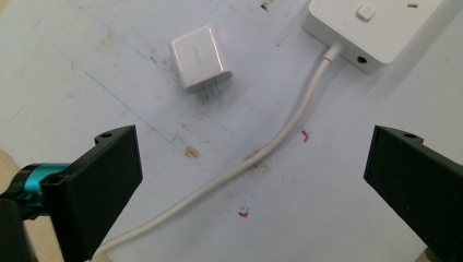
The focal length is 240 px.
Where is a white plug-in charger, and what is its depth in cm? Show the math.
Pixel: (203, 69)
Endpoints: (189, 34), (210, 85)
Span in pixels = sqrt((210 - 189)^2 + (85 - 34)^2) = 55 px
Real span: about 5.2 cm
Depth = focal length * real span / span in pixels = 240 * 5.2 / 55 = 22.7 cm
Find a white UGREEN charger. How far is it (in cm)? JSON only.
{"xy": [374, 25], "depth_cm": 19.9}
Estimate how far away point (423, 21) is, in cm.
19.5
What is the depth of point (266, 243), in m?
0.229
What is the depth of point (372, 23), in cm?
19.9
